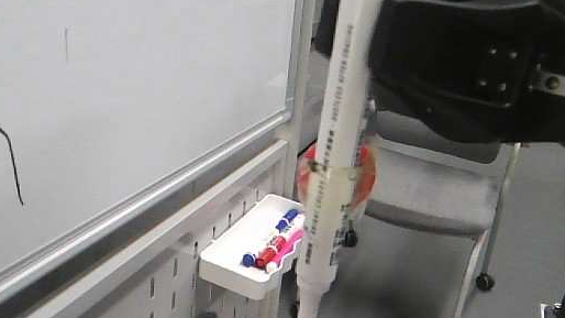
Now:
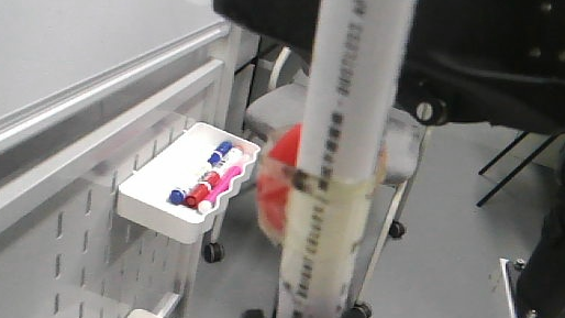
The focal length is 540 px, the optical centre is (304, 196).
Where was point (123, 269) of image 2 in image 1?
out of view
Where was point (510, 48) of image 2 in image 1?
moved
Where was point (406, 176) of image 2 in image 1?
[484, 227]
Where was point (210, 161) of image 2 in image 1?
[278, 227]
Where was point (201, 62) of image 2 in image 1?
[270, 143]
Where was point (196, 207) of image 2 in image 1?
[264, 268]
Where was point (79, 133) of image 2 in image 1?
[166, 214]
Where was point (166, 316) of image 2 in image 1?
out of view
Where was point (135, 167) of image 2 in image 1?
[214, 237]
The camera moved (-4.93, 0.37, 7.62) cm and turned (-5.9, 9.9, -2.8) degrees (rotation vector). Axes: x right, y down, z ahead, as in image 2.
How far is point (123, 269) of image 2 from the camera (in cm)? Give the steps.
Same point in image 1: out of view, so can't triangulate
Estimated depth ≈ 60.2 cm
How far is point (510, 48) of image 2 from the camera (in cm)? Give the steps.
Same point in image 1: it moved, so can't triangulate
Estimated depth ≈ 14.6 cm
